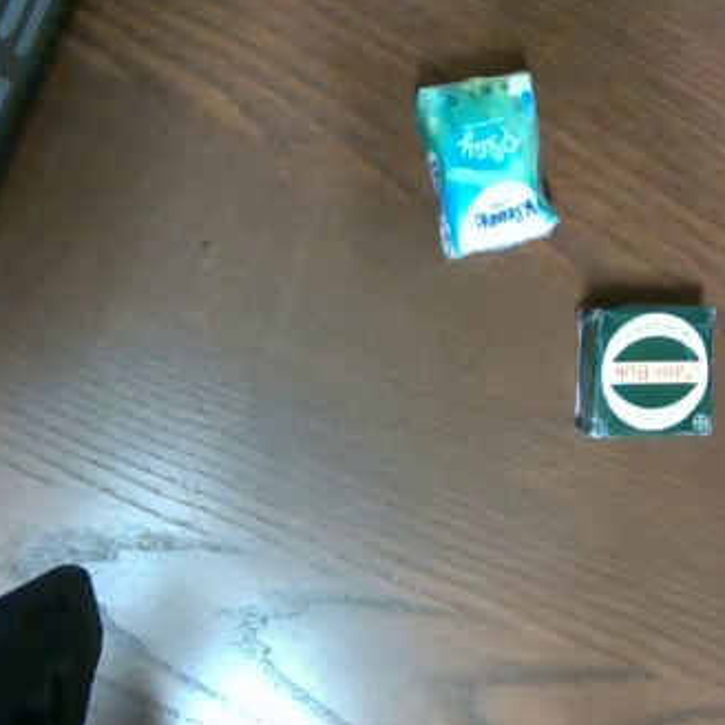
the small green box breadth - 3 inches
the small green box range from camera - 13 inches
